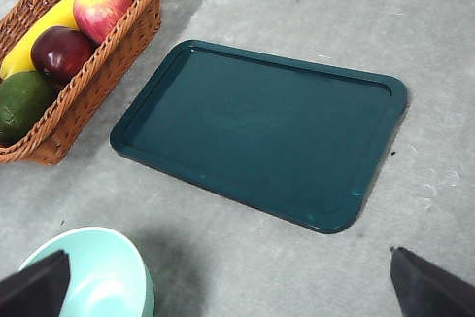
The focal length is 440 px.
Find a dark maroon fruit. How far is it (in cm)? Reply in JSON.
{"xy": [62, 52], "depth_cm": 47.0}
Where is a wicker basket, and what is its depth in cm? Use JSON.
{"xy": [97, 82], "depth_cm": 45.7}
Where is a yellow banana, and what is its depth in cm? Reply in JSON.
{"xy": [43, 28], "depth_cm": 51.4}
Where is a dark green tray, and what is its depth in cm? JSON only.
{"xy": [266, 129], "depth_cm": 41.2}
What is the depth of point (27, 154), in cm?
40.7
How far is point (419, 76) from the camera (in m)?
0.401
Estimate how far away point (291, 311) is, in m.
0.321
